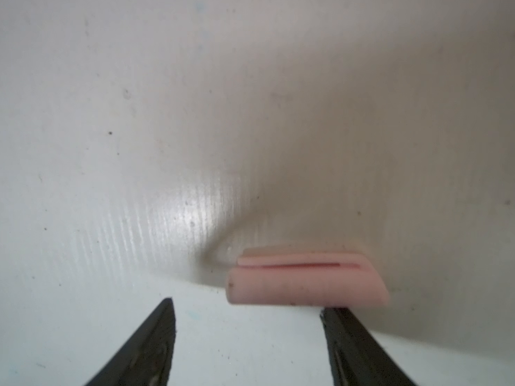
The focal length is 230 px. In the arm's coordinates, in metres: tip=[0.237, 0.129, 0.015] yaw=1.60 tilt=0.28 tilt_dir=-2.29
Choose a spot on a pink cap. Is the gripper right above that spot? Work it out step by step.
Pink cap: at (305, 282)
Going straight down, the gripper lands at: (252, 294)
Offset right in the image ~ 0.021 m
Offset up in the image ~ 0.016 m
Image right, in the arm's axes = (cos(yaw), sin(yaw)) = (cos(1.60), sin(1.60)) = (-0.029, 1.000)
Image up, in the arm's axes = (-sin(yaw), cos(yaw)) = (-1.000, -0.029)
Move = offset right * image right + offset up * image up = 0.021 * (-0.029, 1.000) + 0.016 * (-1.000, -0.029) = (-0.017, 0.021) m
New position = tip + move = (0.237, 0.129) + (-0.017, 0.021) = (0.220, 0.150) m
Distance to move = sqrt((-0.017)**2 + 0.021**2) = 0.027 m
Lined up (within 0.02 m)? 0.027 >= 0.02, so no
